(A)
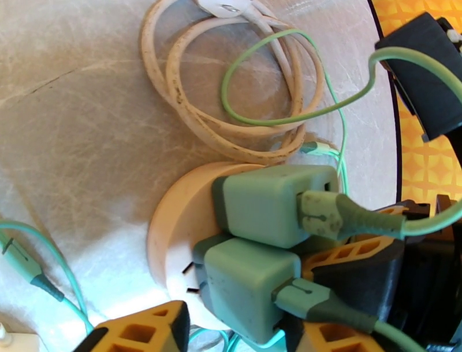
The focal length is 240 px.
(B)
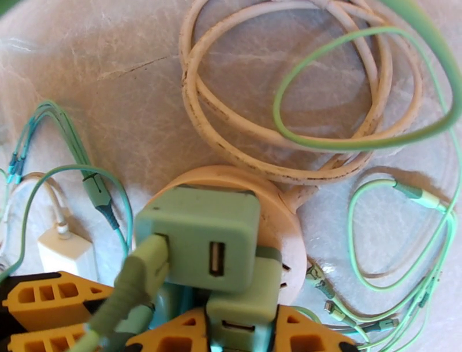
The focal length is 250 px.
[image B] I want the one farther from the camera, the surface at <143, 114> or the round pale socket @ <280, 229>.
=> The surface at <143, 114>.
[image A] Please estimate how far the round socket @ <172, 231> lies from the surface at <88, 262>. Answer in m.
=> Around 0.053 metres.
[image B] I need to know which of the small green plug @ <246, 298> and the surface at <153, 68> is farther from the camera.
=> The surface at <153, 68>.
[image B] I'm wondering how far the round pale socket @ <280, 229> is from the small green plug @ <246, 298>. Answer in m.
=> Around 0.038 metres.
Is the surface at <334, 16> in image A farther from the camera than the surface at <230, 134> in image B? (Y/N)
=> Y.
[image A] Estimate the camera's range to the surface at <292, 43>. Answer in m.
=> Around 0.161 metres.
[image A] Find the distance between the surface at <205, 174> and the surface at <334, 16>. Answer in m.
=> Around 0.259 metres.
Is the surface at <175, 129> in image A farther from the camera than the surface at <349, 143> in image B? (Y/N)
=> Y.
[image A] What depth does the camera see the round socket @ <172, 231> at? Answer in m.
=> Around 0.104 metres.
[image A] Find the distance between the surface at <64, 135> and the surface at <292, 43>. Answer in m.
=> Around 0.167 metres.
